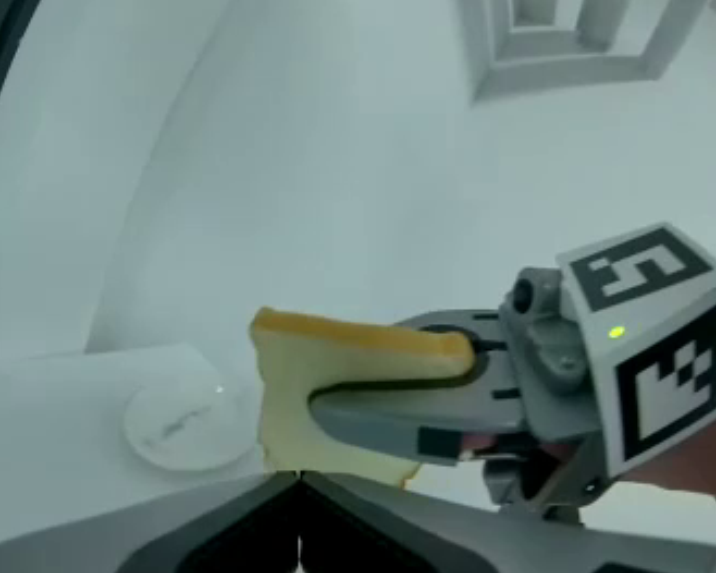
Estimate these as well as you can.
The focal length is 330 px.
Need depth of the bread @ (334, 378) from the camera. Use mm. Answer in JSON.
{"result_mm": 158}
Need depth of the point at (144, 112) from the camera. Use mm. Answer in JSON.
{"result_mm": 228}
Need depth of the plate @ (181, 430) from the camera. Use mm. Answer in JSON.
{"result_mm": 293}
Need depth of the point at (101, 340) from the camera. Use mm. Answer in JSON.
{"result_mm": 336}
